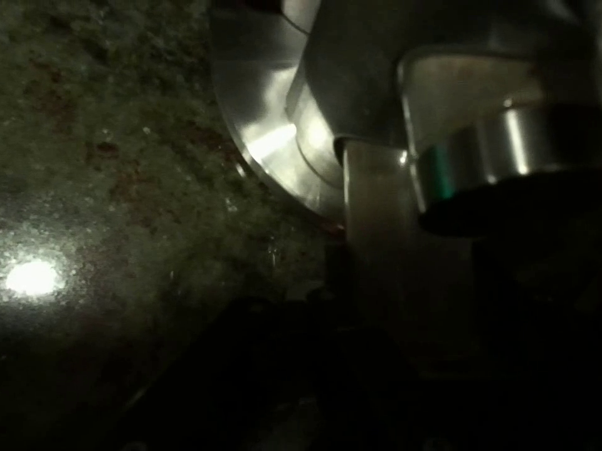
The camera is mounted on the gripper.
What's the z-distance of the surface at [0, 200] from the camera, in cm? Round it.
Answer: Around 20 cm
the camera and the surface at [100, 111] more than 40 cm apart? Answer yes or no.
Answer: No
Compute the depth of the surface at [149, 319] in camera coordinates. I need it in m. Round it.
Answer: Around 0.21 m
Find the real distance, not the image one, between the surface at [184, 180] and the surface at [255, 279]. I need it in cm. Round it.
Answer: Around 6 cm
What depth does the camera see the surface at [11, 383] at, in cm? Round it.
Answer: Around 19 cm
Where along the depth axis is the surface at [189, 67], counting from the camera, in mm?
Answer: Around 225 mm
